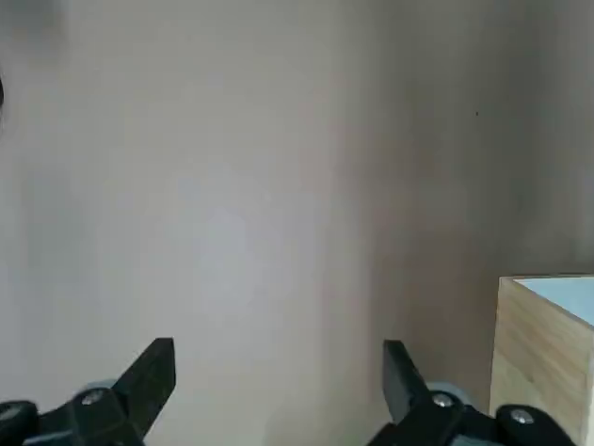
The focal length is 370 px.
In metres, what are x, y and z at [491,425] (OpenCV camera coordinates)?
(0.050, 0.053, 0.092)

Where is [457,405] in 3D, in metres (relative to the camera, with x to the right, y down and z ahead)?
(0.042, 0.047, 0.093)

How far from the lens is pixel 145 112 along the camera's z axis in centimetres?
56.2

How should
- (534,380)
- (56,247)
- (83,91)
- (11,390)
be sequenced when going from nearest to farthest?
(534,380) → (83,91) → (56,247) → (11,390)

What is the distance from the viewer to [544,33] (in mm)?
530

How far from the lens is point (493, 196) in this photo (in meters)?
0.573

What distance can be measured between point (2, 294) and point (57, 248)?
5.18 inches

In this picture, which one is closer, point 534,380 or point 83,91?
point 534,380

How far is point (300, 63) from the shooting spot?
545 mm

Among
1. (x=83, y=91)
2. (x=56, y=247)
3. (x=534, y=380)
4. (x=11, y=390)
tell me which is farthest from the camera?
(x=11, y=390)

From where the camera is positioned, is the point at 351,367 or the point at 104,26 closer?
the point at 104,26

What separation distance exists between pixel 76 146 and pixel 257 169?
28.6 cm

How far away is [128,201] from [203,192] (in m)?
0.123

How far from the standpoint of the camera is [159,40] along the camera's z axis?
0.543 meters

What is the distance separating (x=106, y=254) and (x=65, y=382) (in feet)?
0.842

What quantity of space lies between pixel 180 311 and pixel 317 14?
1.693ft

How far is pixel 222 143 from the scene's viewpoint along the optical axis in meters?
0.568

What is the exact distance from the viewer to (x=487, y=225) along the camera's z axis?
582 mm

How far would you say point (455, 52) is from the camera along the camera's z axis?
53.7cm

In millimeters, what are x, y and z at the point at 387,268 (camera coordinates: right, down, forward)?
(148, 75, 598)

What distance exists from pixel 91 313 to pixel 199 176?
305mm

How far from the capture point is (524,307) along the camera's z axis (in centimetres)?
53.4
